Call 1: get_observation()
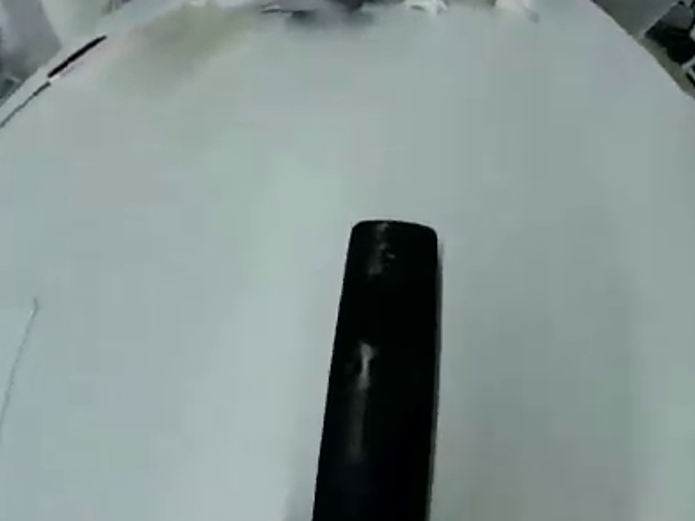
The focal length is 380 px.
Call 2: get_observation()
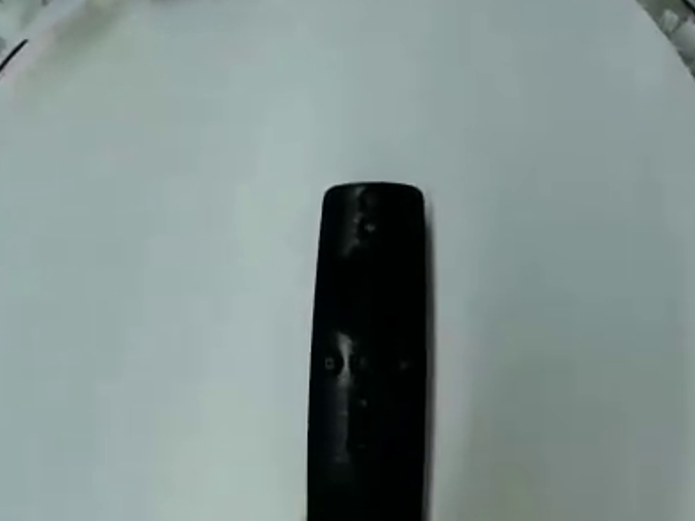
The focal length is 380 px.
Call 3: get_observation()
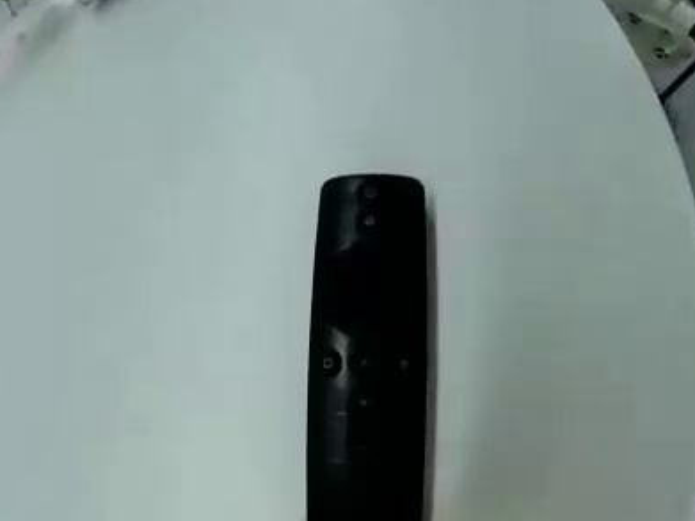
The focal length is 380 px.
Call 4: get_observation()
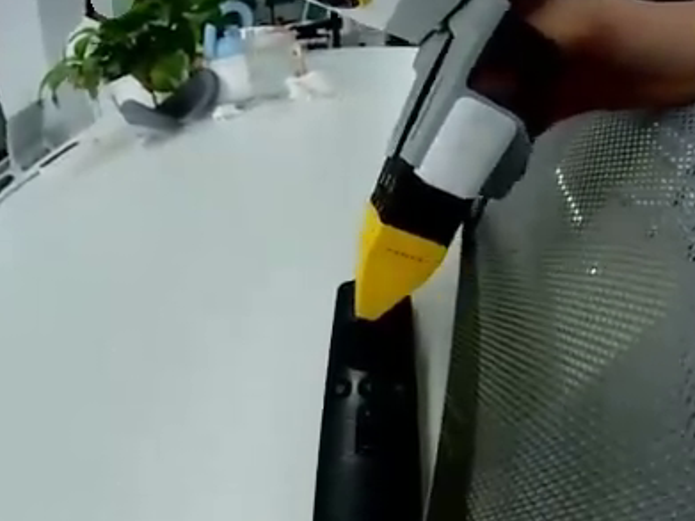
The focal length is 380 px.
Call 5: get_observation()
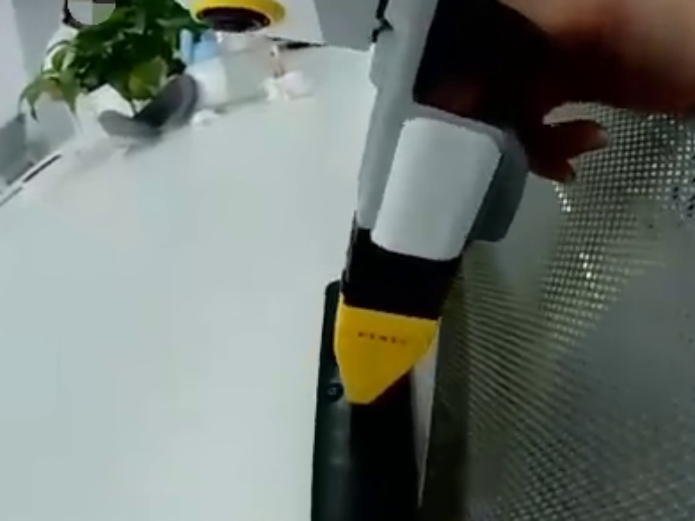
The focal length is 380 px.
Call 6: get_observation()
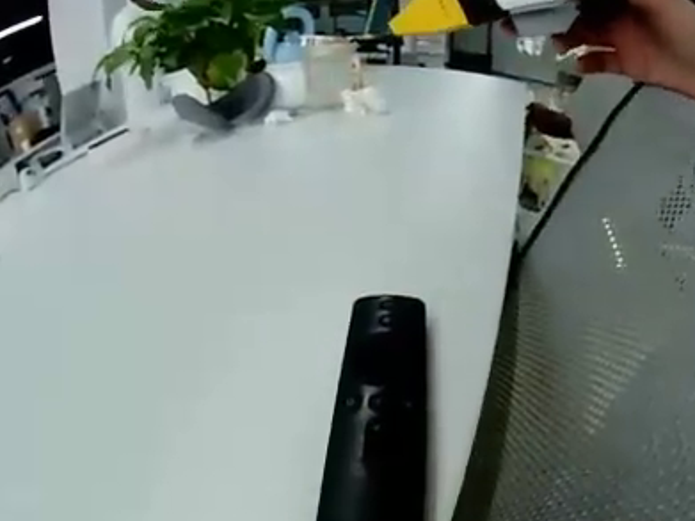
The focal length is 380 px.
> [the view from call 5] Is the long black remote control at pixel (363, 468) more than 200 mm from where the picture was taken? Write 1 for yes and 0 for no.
0
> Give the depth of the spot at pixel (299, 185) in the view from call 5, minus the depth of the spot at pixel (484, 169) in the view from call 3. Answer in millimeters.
166 mm
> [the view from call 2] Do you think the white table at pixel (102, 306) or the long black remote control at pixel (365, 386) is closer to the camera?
the long black remote control
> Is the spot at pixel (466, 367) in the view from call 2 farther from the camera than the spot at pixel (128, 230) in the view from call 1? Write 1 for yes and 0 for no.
0
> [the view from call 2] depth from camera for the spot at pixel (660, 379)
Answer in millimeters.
around 107 mm
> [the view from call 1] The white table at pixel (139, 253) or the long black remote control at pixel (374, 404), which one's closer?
the long black remote control
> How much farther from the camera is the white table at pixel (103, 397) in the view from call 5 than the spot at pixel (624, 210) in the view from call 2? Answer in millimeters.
25 mm
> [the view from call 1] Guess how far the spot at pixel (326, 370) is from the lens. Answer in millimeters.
around 138 mm
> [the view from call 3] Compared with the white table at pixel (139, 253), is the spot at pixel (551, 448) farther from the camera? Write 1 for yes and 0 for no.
0
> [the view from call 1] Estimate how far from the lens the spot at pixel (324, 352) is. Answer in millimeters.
around 142 mm
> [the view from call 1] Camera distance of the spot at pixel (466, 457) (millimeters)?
around 116 mm
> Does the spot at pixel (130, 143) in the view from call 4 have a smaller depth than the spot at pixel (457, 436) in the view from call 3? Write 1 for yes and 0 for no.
0
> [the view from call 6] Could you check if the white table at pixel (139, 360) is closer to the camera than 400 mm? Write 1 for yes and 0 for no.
1
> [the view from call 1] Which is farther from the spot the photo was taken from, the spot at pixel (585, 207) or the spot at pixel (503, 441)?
the spot at pixel (585, 207)
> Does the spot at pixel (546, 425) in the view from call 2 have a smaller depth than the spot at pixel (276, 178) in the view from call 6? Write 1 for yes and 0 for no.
1
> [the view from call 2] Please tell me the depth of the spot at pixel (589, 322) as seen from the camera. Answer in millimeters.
around 120 mm
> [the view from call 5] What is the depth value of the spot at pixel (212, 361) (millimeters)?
around 173 mm
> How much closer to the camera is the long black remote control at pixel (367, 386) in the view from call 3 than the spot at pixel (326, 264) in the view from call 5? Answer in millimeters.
119 mm
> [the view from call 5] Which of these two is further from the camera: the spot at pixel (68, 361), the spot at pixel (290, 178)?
the spot at pixel (290, 178)
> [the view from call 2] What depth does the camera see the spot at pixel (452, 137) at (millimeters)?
around 158 mm
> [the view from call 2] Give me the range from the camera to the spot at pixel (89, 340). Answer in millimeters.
around 143 mm
